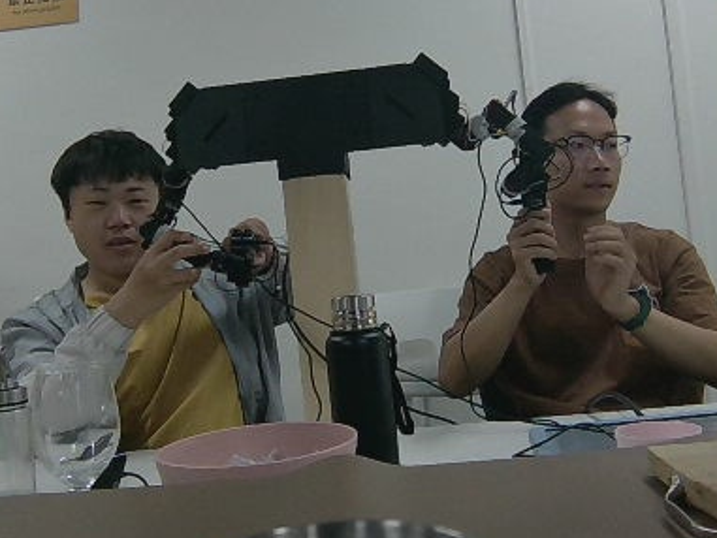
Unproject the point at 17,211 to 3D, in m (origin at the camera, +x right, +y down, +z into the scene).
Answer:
(-1.052, -0.177, 2.654)

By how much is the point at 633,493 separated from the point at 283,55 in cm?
224.5

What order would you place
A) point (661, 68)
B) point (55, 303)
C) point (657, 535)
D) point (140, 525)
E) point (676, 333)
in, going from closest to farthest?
1. point (657, 535)
2. point (140, 525)
3. point (676, 333)
4. point (55, 303)
5. point (661, 68)

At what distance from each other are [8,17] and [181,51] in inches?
22.27

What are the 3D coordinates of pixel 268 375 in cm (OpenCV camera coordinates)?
(-18.2, 21.3, 176.2)

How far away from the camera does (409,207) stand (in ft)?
8.563

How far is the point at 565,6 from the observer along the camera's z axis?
256.9 cm

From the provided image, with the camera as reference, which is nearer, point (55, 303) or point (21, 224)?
point (55, 303)

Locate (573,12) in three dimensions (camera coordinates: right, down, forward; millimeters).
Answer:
(628, -754, 2567)

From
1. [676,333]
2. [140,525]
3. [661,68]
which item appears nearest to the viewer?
[140,525]

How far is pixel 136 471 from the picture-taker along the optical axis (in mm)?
1220

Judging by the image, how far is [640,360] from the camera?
162.9 centimetres

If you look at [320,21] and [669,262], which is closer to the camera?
[669,262]

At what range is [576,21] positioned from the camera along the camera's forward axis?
8.419ft

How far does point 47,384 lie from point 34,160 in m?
2.047

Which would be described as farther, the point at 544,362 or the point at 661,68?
the point at 661,68

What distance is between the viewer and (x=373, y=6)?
8.547 feet

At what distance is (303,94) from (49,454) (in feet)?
2.260

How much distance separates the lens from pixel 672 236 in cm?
168.3

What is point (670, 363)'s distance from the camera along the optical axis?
5.106 ft

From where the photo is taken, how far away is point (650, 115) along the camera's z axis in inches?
100.43

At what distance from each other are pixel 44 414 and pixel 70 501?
0.142 metres

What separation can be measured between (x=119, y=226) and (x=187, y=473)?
0.873 meters
